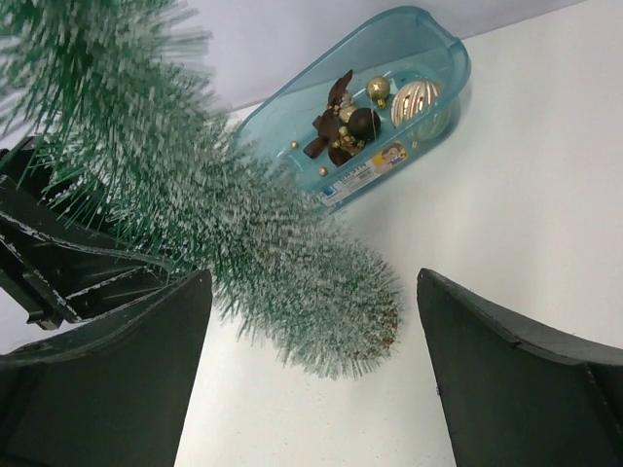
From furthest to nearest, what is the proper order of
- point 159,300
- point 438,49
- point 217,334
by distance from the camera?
1. point 217,334
2. point 438,49
3. point 159,300

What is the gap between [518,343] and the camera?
0.254 feet

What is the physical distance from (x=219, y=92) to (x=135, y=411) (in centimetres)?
87.6

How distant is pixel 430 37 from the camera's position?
19.57 inches

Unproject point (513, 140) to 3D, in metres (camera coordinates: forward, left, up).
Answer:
(0.437, -0.228, 0.110)

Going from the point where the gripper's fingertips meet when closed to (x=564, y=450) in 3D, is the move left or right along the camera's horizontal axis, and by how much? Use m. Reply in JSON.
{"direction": "right", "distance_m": 0.045}

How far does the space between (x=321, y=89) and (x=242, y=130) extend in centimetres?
14.7

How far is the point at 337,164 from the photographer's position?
1.862 ft

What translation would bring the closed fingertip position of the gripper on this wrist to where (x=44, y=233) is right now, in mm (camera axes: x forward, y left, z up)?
(54, 146, 18)

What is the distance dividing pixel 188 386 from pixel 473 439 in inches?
3.40

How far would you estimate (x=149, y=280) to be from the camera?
9.28 inches

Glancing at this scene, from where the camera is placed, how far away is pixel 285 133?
0.65m

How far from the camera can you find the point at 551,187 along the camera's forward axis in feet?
1.27

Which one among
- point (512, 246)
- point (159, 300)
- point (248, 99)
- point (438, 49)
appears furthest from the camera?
point (248, 99)

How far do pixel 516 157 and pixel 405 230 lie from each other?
0.484 ft

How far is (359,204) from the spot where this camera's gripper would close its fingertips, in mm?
386

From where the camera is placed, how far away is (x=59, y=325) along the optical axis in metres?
0.24

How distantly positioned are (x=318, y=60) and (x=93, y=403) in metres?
0.62

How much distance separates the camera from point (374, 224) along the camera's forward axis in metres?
0.50

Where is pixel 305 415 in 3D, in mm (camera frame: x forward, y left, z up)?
(432, 12, -205)

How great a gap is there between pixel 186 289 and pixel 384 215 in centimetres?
39.6

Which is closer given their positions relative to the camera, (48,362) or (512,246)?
(48,362)

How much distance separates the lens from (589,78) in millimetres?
419

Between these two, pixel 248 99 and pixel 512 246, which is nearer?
pixel 512 246

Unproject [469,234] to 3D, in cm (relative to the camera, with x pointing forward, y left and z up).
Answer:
(41.5, -16.8, 0.1)

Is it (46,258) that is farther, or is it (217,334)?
(217,334)

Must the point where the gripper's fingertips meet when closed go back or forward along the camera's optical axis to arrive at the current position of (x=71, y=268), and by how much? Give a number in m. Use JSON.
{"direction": "forward", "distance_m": 0.078}
